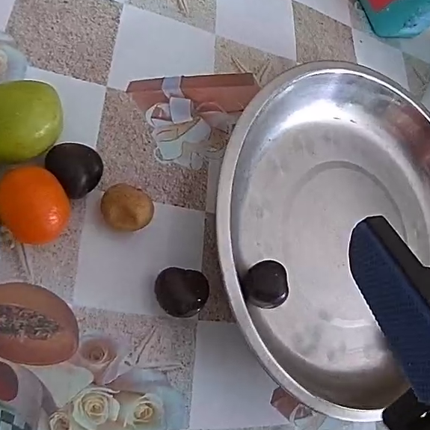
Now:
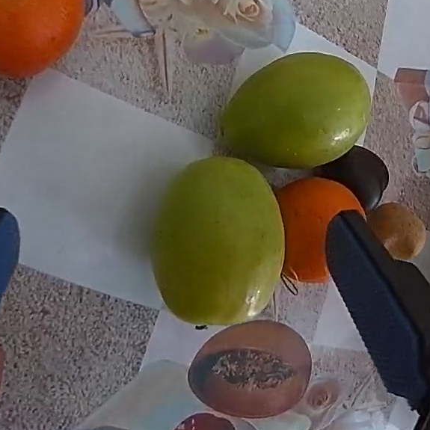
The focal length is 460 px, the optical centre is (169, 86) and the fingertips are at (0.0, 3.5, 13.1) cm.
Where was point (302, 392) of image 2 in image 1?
[74, 347]
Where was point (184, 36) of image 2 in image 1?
out of view
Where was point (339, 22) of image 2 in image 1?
[67, 58]
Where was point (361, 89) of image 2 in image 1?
[42, 97]
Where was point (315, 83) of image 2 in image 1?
[1, 100]
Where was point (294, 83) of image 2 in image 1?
out of view
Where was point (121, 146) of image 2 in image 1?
out of view
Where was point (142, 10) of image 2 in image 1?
out of view
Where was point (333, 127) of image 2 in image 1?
[21, 128]
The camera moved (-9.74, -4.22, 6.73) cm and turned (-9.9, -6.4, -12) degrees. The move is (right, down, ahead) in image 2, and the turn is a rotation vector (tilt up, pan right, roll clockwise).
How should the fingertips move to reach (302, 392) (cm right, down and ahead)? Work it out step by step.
Match in image 1: (74, 347)
Lens distortion: too large to triangulate
Estimated depth ≈ 14.9 cm
Right of the camera ≈ 5.3 cm
Down from the camera ≈ 12.3 cm
Offset = (right, down, depth) − fingertips = (5.3, 12.3, 14.9) − (0.0, 3.5, 13.1) = (5.3, 8.8, 1.8) cm
Would the fingertips close on that exact spot? no
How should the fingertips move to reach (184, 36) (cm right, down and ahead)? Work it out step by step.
Match in image 1: out of view, so can't triangulate
Estimated depth ≈ 16.8 cm
Right of the camera = (x − centre x) × depth / focal length = (184 − 169) × 16.8 / 460 = 0.5 cm
Down from the camera = (y − centre y) × depth / focal length = (36 − 86) × 16.8 / 460 = -1.8 cm
Offset = (right, down, depth) − fingertips = (0.5, -1.8, 16.8) − (0.0, 3.5, 13.1) = (0.5, -5.3, 3.7) cm
Would the fingertips close on that exact spot? no
